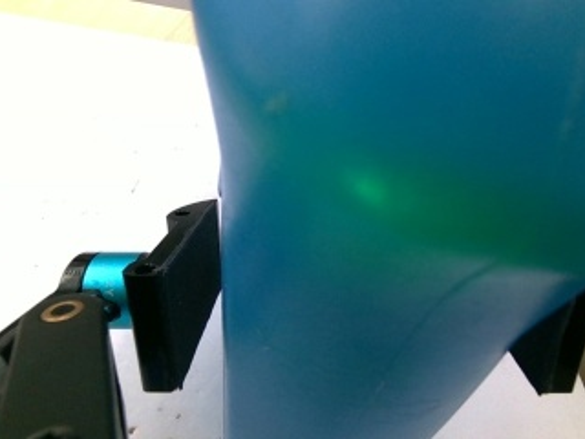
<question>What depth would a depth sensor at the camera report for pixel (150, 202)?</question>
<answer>about 22.6 cm</answer>
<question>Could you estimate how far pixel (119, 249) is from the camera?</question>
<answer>about 20.2 cm</answer>
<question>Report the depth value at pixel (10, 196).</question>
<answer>about 21.7 cm</answer>
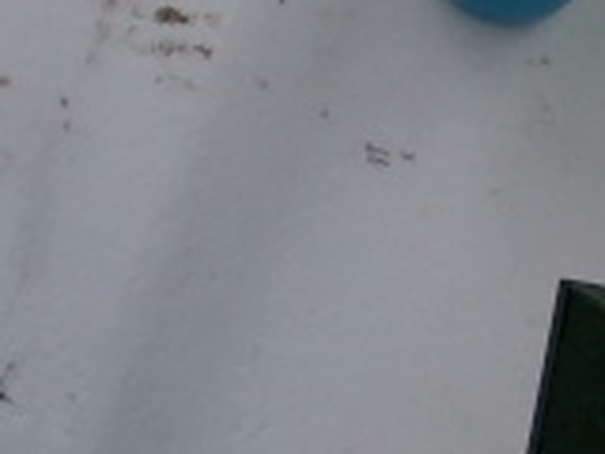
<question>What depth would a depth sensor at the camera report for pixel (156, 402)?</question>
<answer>about 25.8 cm</answer>
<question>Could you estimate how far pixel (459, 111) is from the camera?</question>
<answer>about 28.1 cm</answer>
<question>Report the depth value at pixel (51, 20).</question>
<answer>about 26.9 cm</answer>
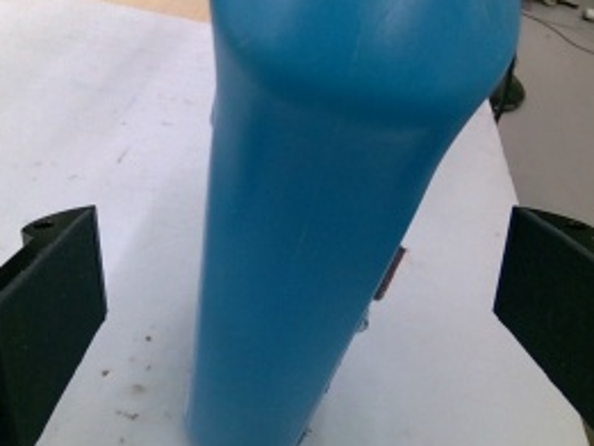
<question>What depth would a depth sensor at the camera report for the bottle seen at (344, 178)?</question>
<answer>about 8.4 cm</answer>
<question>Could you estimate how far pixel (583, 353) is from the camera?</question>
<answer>about 8.4 cm</answer>
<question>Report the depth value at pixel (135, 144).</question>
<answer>about 28.5 cm</answer>
